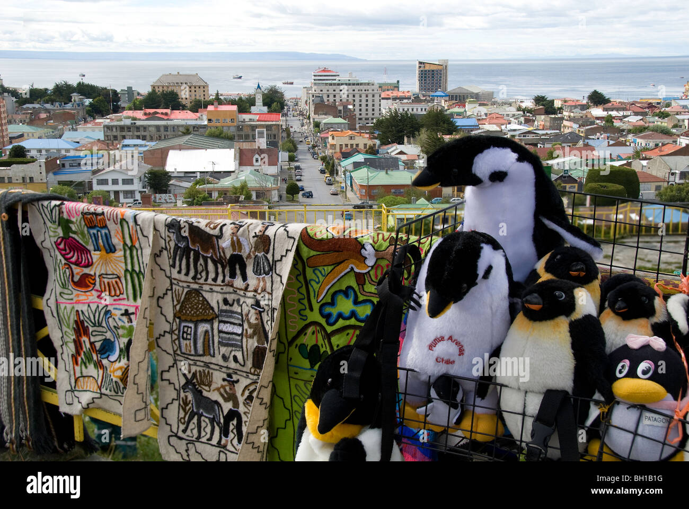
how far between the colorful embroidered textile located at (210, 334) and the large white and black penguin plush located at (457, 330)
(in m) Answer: 0.69
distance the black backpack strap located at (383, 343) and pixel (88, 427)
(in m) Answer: 1.29
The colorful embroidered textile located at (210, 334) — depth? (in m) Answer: 2.08
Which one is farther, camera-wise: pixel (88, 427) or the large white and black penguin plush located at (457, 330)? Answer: pixel (88, 427)
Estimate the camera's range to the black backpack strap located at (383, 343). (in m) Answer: 1.50
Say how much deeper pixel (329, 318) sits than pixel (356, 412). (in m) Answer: 0.38
